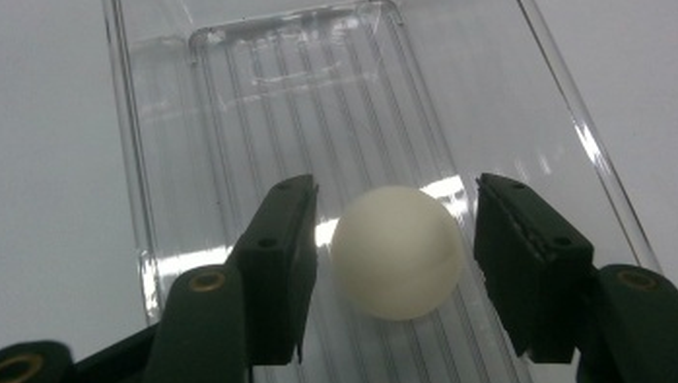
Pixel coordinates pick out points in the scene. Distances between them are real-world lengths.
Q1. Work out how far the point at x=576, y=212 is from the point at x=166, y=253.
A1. 158 millimeters.

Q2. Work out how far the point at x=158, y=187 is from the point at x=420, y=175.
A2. 101 millimeters.

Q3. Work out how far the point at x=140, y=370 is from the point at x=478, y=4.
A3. 192 millimeters.

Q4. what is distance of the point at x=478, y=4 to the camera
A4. 189 millimeters.

